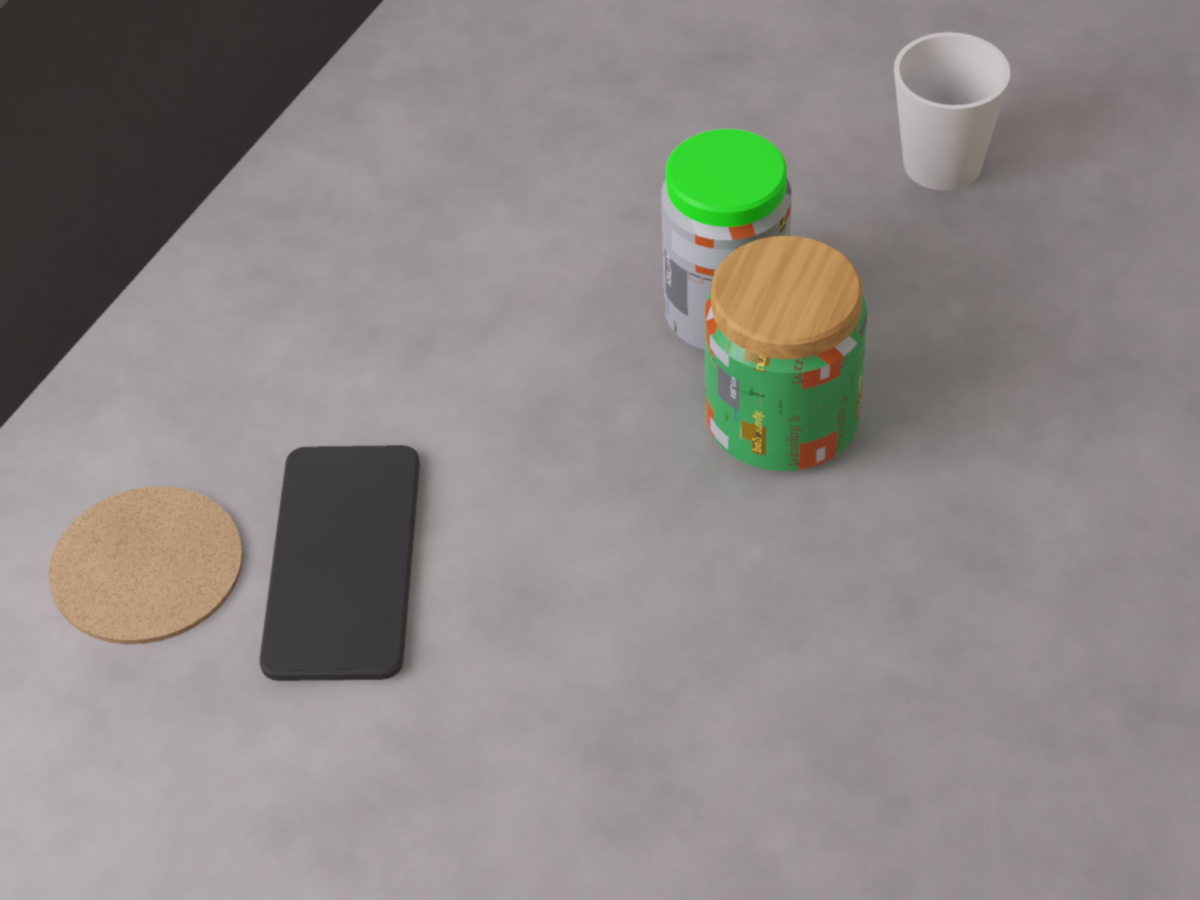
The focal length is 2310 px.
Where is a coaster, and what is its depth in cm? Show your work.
Pixel: (145, 565)
Endpoints: (52, 596), (238, 534)
Apparent size = √((238 - 52)² + (596 - 534)²) = 196 px
True size ≈ 10.3 cm
Distance = focal length · true size / apparent size = 2310 · 10.3 / 196 = 121.4 cm
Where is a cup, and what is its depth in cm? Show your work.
Pixel: (941, 130)
Endpoints: (952, 33), (952, 189)
Apparent size = 189 - 33 = 156 px
True size ≈ 9.3 cm
Distance = focal length · true size / apparent size = 2310 · 9.3 / 156 = 137.7 cm
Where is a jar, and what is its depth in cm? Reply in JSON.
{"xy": [716, 215], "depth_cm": 124.5}
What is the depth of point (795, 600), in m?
1.216
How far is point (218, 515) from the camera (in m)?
1.264
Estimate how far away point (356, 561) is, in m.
1.234
